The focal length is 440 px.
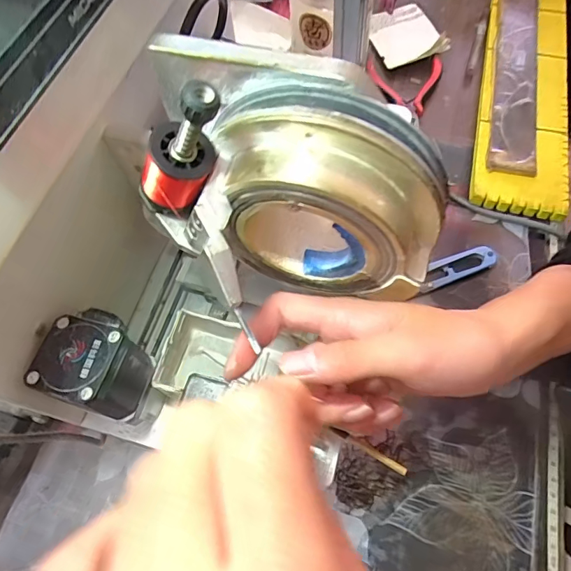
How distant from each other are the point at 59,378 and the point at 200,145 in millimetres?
140

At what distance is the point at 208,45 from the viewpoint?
0.187 meters

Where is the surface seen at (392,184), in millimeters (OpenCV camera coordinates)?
(45, -43, 185)

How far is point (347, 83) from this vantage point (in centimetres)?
17.4

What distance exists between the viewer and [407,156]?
0.174 m

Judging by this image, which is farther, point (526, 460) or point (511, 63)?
point (511, 63)

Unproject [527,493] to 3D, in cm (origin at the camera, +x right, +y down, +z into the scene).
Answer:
(16.0, 13.7, 29.1)

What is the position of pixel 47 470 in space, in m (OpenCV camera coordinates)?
(-0.166, 0.129, 0.318)

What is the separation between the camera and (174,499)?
0.099 meters

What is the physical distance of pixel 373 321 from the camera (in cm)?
21.5

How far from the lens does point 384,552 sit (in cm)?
28.3

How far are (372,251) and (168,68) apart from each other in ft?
0.401

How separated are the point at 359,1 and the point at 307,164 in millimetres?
205

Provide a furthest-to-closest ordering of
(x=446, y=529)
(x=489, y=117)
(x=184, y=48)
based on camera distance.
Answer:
(x=489, y=117)
(x=446, y=529)
(x=184, y=48)

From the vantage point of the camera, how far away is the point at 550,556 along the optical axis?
0.905 ft

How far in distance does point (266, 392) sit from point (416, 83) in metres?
0.453

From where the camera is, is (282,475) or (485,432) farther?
(485,432)

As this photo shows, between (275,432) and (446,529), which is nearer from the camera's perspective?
(275,432)

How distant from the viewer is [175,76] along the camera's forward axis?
199 mm

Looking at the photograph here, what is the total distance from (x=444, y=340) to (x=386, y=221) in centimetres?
6.4

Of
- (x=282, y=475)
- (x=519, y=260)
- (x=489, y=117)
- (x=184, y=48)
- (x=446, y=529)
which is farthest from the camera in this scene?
(x=489, y=117)

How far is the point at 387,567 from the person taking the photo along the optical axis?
0.279m

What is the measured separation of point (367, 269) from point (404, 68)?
34.1 centimetres
